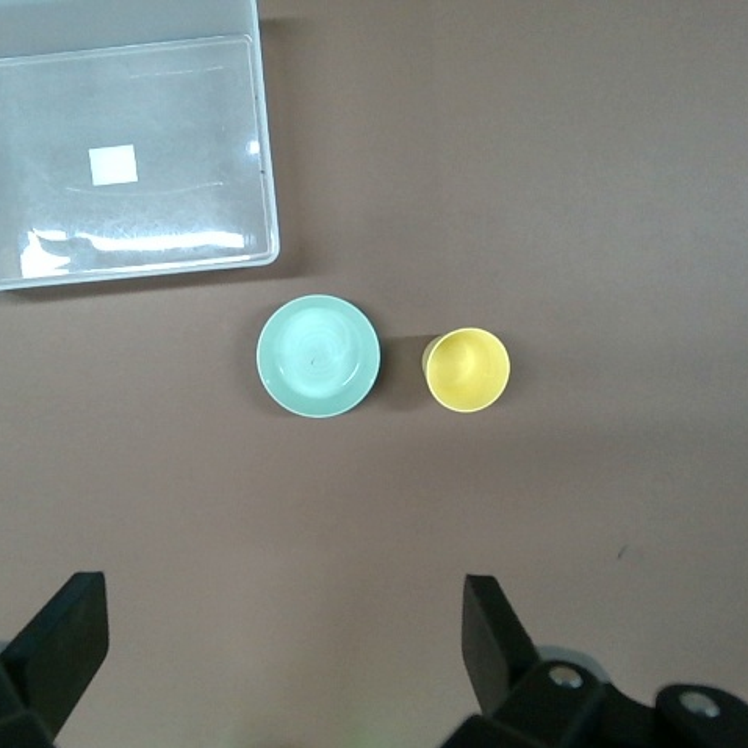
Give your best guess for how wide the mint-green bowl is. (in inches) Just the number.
4.9
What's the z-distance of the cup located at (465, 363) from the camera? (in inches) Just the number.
24.1
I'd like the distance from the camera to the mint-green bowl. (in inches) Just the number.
24.9
